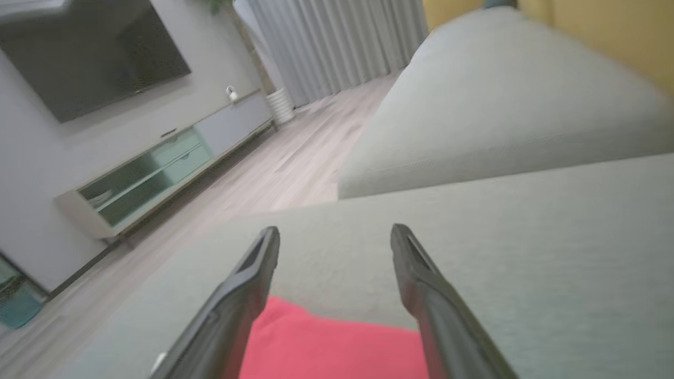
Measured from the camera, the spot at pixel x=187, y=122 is 261 cm away.
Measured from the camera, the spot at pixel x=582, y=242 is 19 cm away.
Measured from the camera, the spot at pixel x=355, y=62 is 358 cm away.
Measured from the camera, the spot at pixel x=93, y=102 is 193 cm away.
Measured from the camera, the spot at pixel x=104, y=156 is 198 cm away.
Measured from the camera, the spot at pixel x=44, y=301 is 154 cm away.
